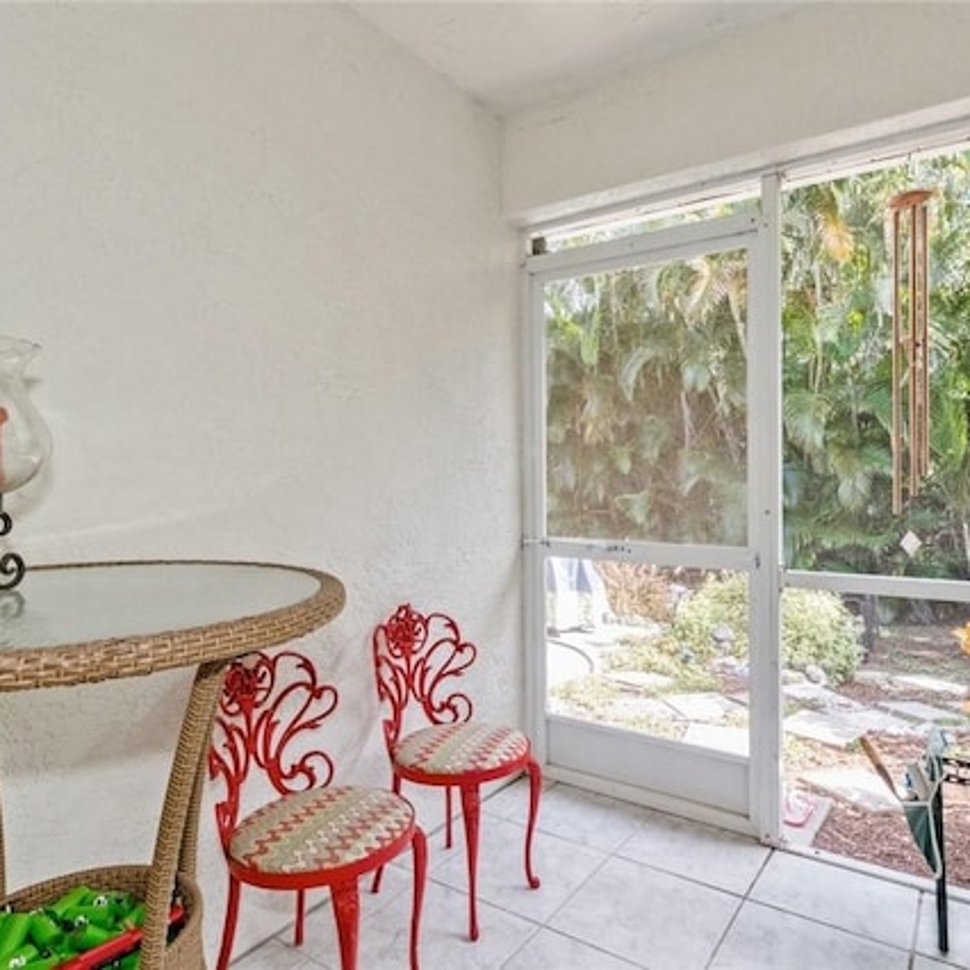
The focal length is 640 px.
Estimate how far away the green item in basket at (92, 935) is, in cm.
99.5
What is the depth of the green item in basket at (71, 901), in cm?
106.8
